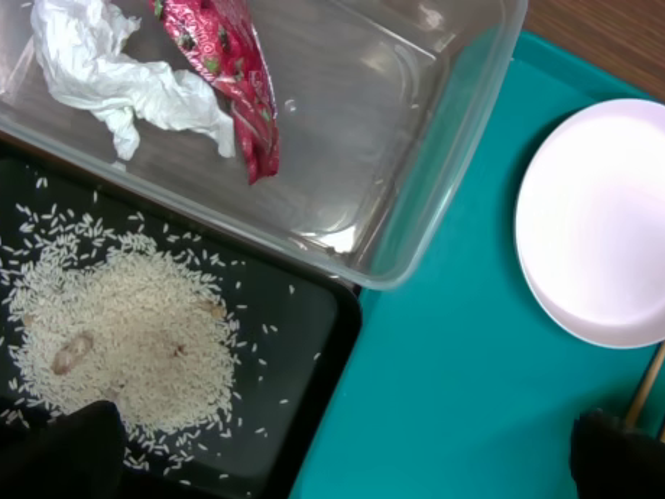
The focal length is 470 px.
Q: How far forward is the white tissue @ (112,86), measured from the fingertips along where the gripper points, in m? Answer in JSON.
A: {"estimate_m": 0.22}
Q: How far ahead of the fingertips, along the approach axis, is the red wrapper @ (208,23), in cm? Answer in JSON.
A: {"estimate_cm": 24}
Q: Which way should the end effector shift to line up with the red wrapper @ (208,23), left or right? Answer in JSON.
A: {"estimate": "left"}
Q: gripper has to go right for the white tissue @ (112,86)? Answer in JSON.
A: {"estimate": false}
